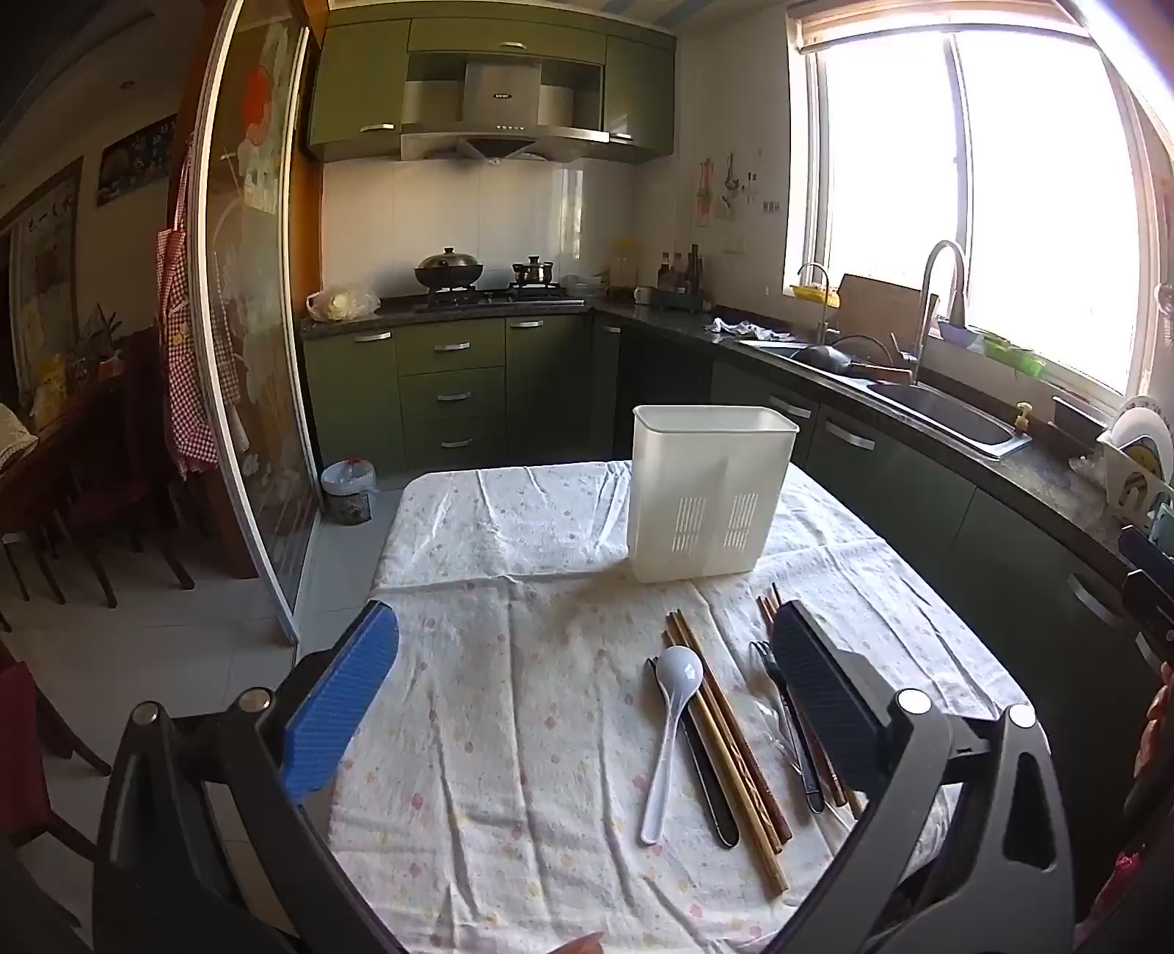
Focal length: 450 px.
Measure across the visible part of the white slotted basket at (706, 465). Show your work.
True size ≈ 16.2 cm
Edge pixels: (707, 574), (716, 406)
Apparent size = √((716 − 707)² + (574 − 406)²) = 168 px
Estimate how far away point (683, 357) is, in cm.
134.2
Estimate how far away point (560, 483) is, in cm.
59.4
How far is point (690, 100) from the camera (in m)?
1.620
